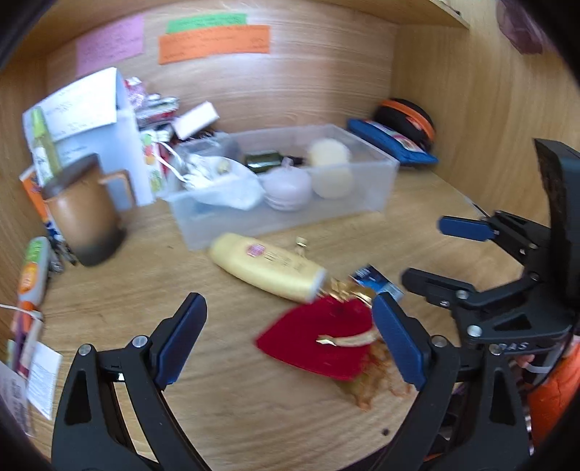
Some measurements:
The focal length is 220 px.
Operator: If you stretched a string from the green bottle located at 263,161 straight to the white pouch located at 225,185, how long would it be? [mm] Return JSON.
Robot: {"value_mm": 140}
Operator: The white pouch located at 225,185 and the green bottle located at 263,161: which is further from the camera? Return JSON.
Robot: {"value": "green bottle"}
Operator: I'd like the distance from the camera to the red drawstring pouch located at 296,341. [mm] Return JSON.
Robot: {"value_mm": 139}
